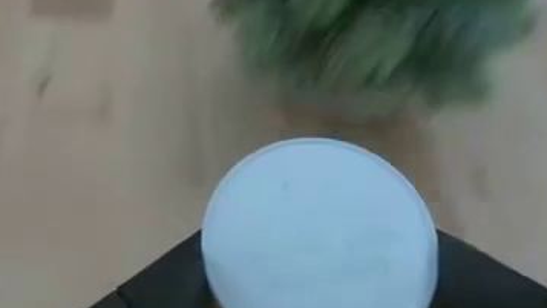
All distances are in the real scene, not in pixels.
The Euclidean distance from the spot at pixel 86,127 to the spot at pixel 391,26 measures 16 centimetres.
The Euclidean distance from the spot at pixel 54,39 to the spot at pixel 532,290 measures 27 centimetres.
The Euclidean distance from the spot at pixel 158,206 to the spot at pixel 391,13 measures 13 centimetres.
In camera coordinates, the spot at pixel 532,290 has a depth of 7 centimetres.
From the camera, the spot at pixel 86,127 is more distant than the spot at pixel 391,13 by 7 centimetres.
The spot at pixel 158,206 and the spot at pixel 54,39 differ in depth, and the closer of them is the spot at pixel 158,206.
